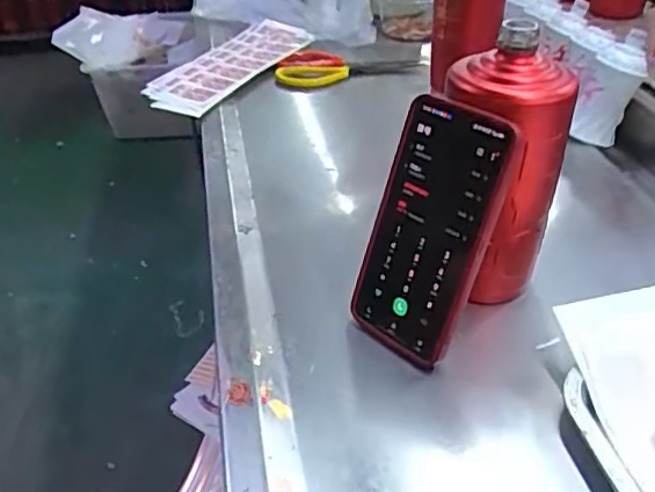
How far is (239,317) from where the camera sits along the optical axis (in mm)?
476

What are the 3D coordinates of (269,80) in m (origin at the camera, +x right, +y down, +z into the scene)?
(-0.078, -0.221, 0.882)

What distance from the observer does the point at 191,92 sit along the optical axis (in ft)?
2.729

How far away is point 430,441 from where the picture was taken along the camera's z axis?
17.95 inches

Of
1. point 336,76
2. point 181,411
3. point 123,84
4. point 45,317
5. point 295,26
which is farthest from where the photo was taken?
point 123,84

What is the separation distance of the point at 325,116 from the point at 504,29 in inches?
29.03

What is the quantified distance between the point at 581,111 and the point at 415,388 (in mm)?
440

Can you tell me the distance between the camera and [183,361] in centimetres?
150.7

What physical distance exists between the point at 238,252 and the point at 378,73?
0.482m

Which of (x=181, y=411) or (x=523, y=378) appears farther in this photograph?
(x=181, y=411)

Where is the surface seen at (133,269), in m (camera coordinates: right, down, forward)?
(-0.502, 0.062, 1.710)

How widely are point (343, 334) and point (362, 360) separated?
2.5cm

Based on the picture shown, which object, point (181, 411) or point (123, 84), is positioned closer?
point (181, 411)

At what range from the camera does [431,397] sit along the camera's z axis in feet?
1.470

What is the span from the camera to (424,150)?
0.433 metres

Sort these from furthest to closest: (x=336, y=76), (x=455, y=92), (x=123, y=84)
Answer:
1. (x=123, y=84)
2. (x=336, y=76)
3. (x=455, y=92)

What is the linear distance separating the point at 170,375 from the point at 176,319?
0.143 metres

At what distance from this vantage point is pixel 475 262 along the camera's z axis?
420 mm

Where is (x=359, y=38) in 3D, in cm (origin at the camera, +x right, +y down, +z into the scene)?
(5.1, -32.5, 103.4)

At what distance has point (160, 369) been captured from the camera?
4.963 feet

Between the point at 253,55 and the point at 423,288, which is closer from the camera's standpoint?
the point at 423,288

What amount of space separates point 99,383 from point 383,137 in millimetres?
889

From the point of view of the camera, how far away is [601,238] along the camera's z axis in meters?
0.683
